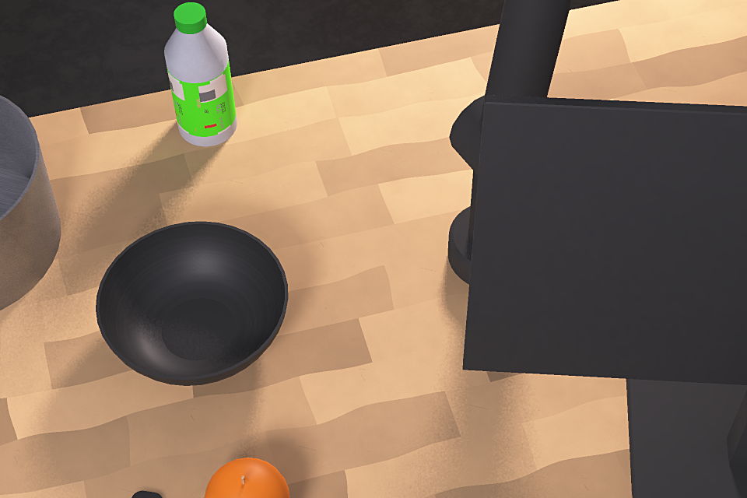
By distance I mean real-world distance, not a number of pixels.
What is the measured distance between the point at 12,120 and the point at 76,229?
121 mm

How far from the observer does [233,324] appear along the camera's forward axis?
4.047 feet

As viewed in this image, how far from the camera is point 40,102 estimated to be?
261.5 centimetres

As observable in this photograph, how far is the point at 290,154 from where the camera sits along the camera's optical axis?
1.362m

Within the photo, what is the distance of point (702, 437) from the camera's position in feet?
3.778

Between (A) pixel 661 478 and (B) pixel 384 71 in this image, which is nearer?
(A) pixel 661 478

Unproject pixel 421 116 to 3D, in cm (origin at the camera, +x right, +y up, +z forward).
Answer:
(5.0, 13.8, 139.1)

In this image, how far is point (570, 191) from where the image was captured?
2.957ft

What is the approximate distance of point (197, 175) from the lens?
1.347 metres

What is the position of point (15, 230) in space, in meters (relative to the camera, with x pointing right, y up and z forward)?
(-0.321, 0.016, 1.195)

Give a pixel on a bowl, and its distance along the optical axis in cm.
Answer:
(192, 303), 124.8 cm

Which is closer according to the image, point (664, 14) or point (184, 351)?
point (184, 351)

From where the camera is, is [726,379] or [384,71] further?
[384,71]

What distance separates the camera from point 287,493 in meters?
1.089

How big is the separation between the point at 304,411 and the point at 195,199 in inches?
10.55

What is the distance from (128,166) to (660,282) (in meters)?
0.603

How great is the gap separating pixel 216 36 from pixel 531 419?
18.60 inches

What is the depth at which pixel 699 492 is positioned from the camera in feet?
3.678
